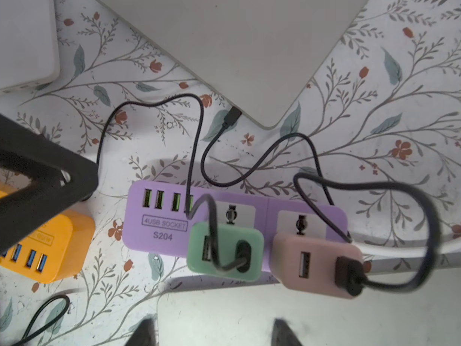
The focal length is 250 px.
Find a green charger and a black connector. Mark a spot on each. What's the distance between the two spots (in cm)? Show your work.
Green charger: at (242, 240), depth: about 13.1 cm
Black connector: at (349, 277), depth: about 11.5 cm
Gap in the image plane: about 4.9 cm
Depth gap = 13.1 - 11.5 = 1.6 cm
Total distance = sqrt(gap in the image plane^2 + depth gap^2) = sqrt(4.9^2 + 1.6^2) = 5.2 cm
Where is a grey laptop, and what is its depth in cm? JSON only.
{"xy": [252, 29], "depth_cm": 21.4}
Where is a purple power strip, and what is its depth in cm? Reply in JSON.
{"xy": [157, 229], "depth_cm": 18.4}
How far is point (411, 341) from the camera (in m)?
0.180
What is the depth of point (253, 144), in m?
0.217
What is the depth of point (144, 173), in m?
0.221
